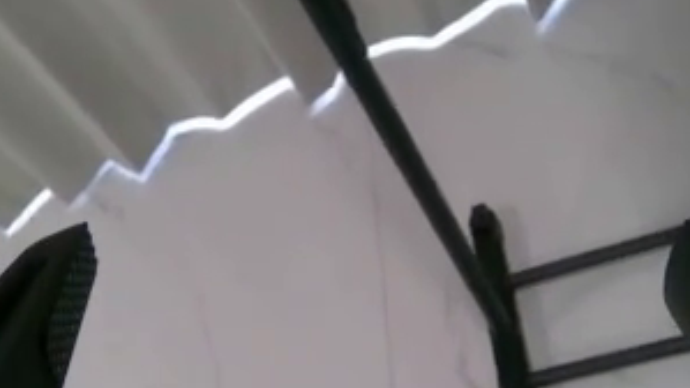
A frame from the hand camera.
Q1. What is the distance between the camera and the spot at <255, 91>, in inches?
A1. 55.3 inches or so.

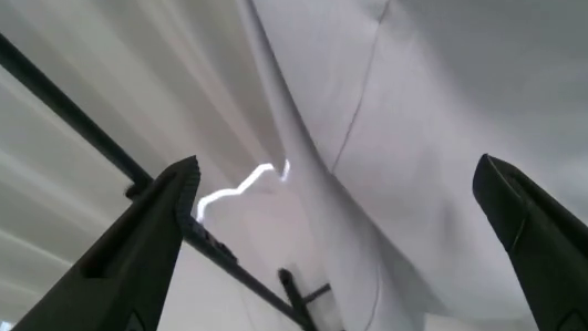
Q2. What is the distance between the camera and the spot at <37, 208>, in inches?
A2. 44.3 inches or so.

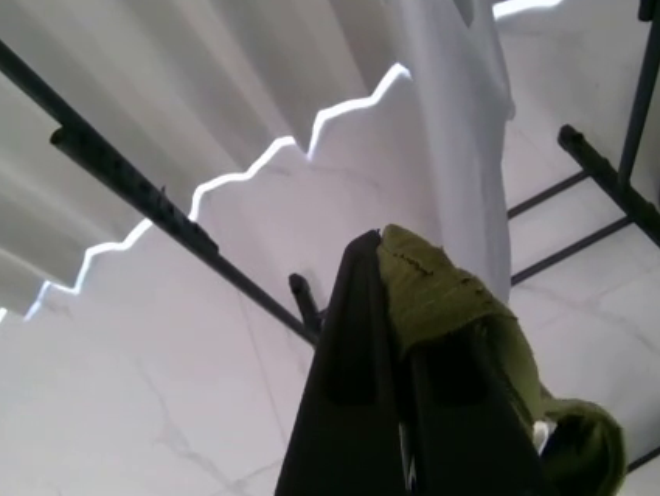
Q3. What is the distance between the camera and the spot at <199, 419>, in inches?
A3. 45.3 inches or so.

